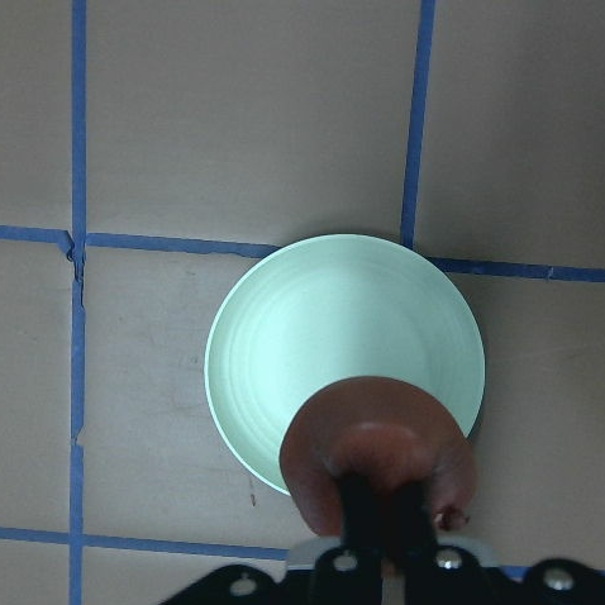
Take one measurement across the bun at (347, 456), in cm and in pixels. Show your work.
Real size ~ 5.9 cm
Edge pixels: (280, 460), (472, 450)
Size in the image = sqrt((472 - 280)**2 + (460 - 450)**2) = 192 px
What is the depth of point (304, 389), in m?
0.444
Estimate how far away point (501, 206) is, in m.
0.427
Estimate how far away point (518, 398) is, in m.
0.448
